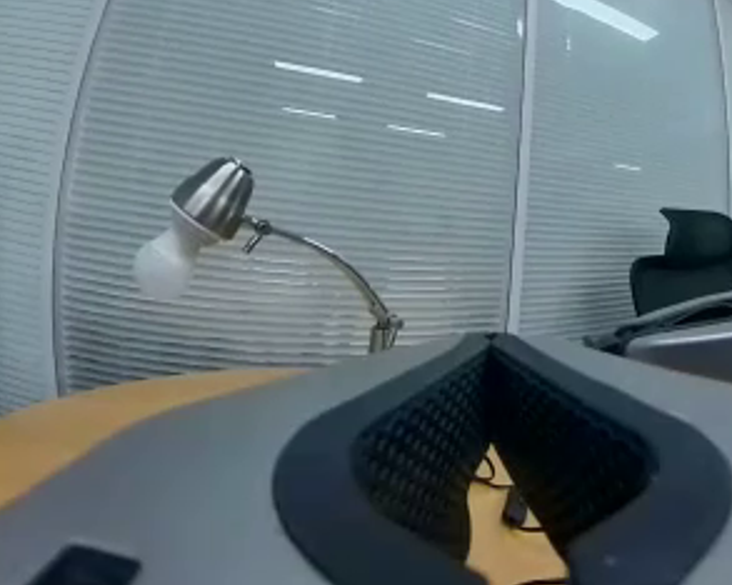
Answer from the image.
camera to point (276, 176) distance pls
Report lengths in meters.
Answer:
approx. 0.82 meters
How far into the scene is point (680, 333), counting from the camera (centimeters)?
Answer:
approx. 14 centimeters
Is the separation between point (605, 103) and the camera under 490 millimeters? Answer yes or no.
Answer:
no
